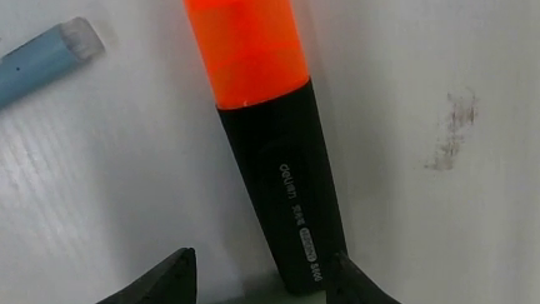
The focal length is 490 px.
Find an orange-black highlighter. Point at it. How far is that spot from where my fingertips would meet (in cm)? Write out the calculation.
Where the fingertips would meet: pixel (259, 259), depth ≈ 14.9 cm
Orange-black highlighter: pixel (238, 6), depth ≈ 11.8 cm
Forward = object depth - fingertip depth = 11.8 - 14.9 = -3.1 cm
Right of the fingertips ≈ -0.4 cm
Down from the fingertips ≈ -6.5 cm
Straight-line distance = √(forward² + right² + down²) = √((-3.1)² + (-0.4)² + (-6.5)²) = 7.2 cm
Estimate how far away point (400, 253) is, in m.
0.18
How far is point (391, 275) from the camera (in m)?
0.18
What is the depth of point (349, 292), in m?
0.11
